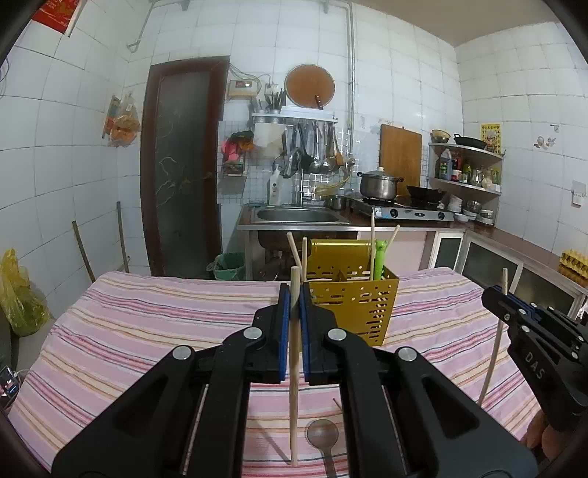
<question>how far away is the spot at pixel (436,198) from the camera in this shot
(in m)</question>
<answer>1.34 meters or so.</answer>
<question>how far away is the spot at pixel (452,177) from the camera in this shot
(in m)</question>
<answer>1.56 meters or so.</answer>
<question>how far away is the spot at pixel (479,200) from the camera in this shot
(in m)</question>
<answer>1.54 meters or so.</answer>
<question>how far away is the spot at pixel (462,227) from the camera in this shot
(in m)</question>
<answer>1.32 meters or so.</answer>
<question>how far away is the spot at pixel (197,101) from the camera in this shot
(in m)</question>
<answer>1.31 meters or so.</answer>
<question>how far away is the spot at pixel (265,138) from the camera in this shot
(in m)</question>
<answer>1.31 meters or so.</answer>
<question>how far away is the spot at pixel (197,101) from the spot at pixel (436,198)
(in m)</question>
<answer>Roughly 1.81 meters in a straight line.</answer>
<question>Calculate the distance from the spot at pixel (265,138) to the spot at pixel (479,200). (in m)</question>
<answer>1.90 meters or so.</answer>
